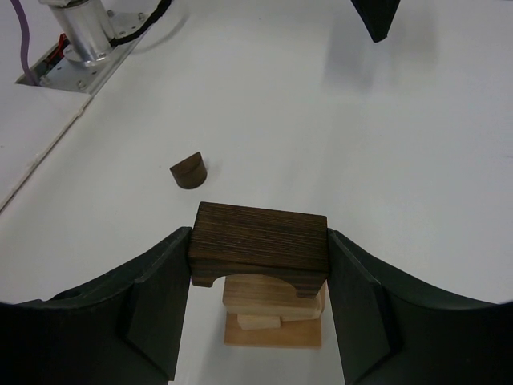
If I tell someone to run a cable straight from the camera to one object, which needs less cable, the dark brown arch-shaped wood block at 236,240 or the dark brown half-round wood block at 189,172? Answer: the dark brown arch-shaped wood block
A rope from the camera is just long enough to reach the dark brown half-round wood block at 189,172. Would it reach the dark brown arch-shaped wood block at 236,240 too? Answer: yes
